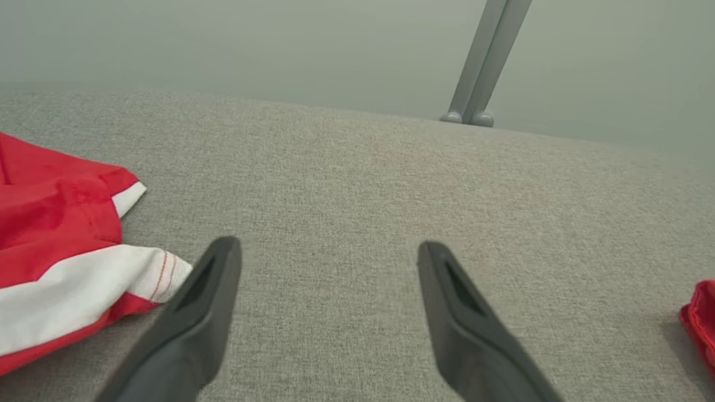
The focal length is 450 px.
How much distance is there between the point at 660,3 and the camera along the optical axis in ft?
2.252

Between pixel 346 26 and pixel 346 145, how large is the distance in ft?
1.100

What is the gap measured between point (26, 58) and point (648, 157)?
30.49 inches

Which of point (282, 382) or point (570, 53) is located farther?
point (570, 53)

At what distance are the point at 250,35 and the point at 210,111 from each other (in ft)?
0.975

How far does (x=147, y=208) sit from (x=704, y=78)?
88.5cm

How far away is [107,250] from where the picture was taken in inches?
7.66

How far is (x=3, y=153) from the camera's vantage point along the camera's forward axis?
242mm

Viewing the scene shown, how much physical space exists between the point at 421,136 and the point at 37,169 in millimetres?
299

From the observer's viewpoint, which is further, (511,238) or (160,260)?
(511,238)

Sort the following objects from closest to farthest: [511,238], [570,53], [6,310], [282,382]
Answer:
[6,310]
[282,382]
[511,238]
[570,53]

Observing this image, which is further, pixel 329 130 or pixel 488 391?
pixel 329 130

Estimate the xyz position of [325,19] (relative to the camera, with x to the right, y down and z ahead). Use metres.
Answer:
(-0.045, -0.250, 0.628)

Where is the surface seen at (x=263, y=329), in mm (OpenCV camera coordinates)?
(-47, 65, 218)

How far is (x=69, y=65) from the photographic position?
1.964 ft

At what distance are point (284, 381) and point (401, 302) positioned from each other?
8.1 centimetres

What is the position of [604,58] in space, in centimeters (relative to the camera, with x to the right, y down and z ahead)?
(38.0, -21.9, 73.3)

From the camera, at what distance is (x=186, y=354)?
7.6cm

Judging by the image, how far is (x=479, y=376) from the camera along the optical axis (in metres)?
0.079

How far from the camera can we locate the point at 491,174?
1.236 feet

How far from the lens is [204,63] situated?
63.6cm

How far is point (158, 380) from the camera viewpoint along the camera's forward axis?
68 mm

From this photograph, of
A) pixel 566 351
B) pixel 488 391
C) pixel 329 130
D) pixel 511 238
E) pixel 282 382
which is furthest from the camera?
pixel 329 130
